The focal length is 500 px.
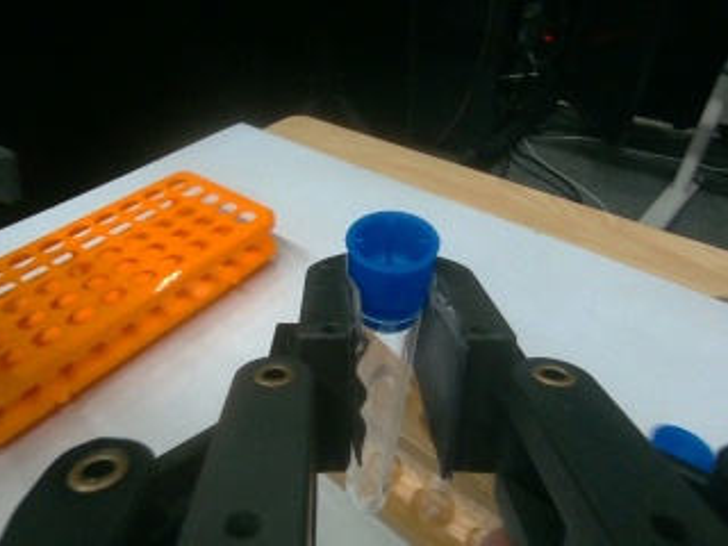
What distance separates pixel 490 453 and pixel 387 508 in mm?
177

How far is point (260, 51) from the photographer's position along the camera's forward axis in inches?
56.77

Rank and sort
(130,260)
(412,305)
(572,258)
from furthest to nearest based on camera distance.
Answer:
(572,258), (130,260), (412,305)

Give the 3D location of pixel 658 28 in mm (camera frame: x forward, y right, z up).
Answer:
(1356, 783, 653)

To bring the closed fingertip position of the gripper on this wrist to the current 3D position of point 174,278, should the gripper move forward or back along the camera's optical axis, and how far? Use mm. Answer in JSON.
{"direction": "forward", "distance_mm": 209}

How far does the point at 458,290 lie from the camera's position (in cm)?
8.5

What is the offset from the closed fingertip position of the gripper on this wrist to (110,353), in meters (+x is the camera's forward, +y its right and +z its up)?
(0.194, -0.165, -0.045)

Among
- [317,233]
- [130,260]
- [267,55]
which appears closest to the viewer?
[130,260]

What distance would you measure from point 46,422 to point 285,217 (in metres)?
0.25

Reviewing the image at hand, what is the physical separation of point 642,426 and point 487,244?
0.589 feet

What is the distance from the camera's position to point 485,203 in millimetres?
501

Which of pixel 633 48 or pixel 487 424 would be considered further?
pixel 633 48

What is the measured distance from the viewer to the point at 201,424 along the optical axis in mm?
289

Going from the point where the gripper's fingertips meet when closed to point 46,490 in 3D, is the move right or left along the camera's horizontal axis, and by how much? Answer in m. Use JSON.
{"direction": "left", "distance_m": 0.036}

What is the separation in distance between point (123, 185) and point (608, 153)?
1.80m

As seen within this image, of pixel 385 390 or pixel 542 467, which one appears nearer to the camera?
pixel 542 467

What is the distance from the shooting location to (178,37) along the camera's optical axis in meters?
1.19

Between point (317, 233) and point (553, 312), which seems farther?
point (317, 233)

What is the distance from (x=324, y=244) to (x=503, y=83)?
1460mm

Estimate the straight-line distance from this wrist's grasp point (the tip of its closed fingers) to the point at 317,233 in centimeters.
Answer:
33.0

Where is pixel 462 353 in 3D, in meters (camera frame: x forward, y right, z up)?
(0.074, 0.014, -0.012)

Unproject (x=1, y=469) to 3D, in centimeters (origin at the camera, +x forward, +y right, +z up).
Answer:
(26.8, -20.6, -11.2)

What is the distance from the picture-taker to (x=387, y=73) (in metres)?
1.55

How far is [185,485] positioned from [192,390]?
266 mm

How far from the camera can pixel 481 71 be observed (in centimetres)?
148.4

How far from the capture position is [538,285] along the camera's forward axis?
1.239 ft

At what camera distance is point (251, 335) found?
0.34 m
